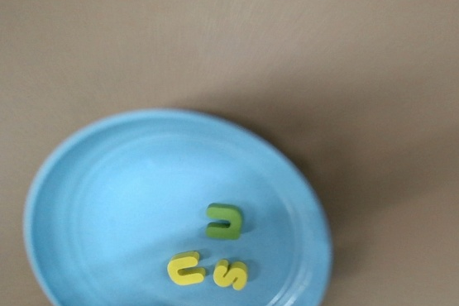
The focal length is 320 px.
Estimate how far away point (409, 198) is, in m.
0.219
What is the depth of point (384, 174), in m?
0.213
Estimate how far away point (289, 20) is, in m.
0.178
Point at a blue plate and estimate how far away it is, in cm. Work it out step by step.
Location: (108, 214)
Edge pixels: (35, 178), (321, 299)
Span in the image = sqrt((321 - 35)^2 + (299 - 178)^2) = 311 px
Actual span ≈ 19.5 cm
Distance = focal length * actual span / span in the image = 320 * 19.5 / 311 = 20.1 cm
